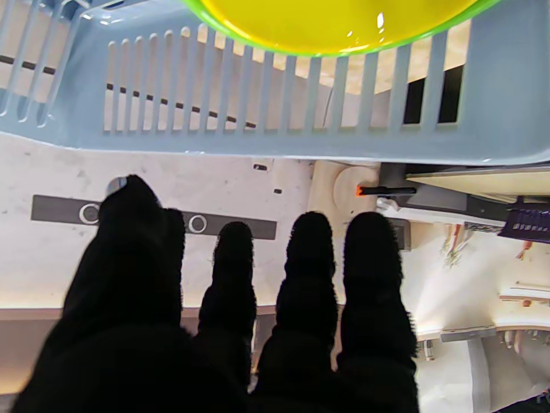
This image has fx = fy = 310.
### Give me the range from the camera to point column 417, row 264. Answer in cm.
roughly 159.6 cm

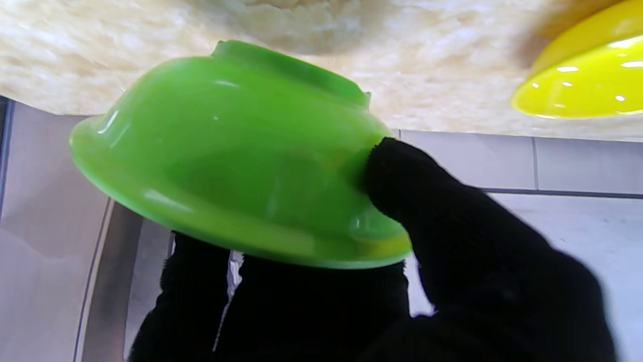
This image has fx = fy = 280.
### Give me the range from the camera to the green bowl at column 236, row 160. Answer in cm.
roughly 8.1 cm

